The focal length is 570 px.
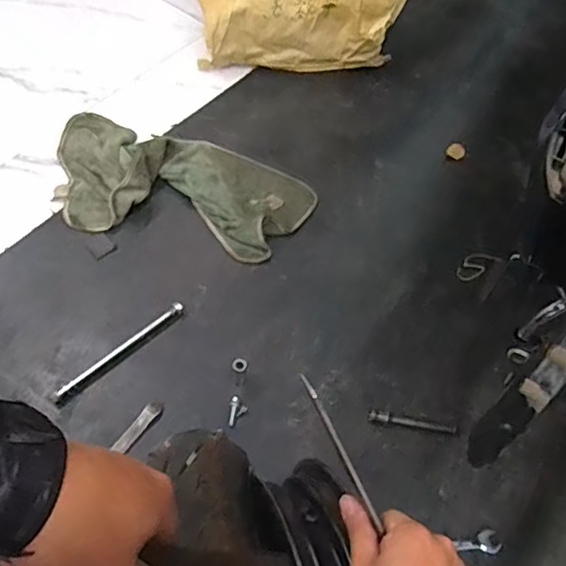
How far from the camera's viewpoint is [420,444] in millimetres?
829

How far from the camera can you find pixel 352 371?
2.910 feet

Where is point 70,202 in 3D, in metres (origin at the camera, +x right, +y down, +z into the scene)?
(-0.376, -0.143, 1.003)

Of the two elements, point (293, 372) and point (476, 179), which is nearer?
point (293, 372)

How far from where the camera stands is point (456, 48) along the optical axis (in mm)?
1303

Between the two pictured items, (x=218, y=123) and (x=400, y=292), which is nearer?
(x=400, y=292)

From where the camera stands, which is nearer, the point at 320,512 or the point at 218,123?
the point at 320,512

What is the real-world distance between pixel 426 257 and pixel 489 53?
60.0 cm

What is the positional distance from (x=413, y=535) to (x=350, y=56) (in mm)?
1041

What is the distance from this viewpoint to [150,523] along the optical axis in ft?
0.967

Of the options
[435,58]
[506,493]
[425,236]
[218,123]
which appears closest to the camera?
[506,493]

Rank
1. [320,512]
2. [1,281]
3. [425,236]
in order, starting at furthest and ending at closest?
[425,236]
[1,281]
[320,512]

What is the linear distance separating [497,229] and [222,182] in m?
0.515

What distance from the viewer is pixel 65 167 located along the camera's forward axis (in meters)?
1.046

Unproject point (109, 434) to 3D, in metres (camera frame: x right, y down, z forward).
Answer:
(-0.246, 0.215, 0.805)

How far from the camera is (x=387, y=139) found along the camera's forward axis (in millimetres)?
1155

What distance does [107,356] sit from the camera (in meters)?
0.863

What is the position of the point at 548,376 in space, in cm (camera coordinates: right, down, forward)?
(26.1, 9.2, 55.6)

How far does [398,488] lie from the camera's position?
2.620ft

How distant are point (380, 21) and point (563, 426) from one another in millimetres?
844

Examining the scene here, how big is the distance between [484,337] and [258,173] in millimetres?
503

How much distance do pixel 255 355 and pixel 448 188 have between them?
1.703ft

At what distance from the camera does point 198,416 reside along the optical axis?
2.731 feet
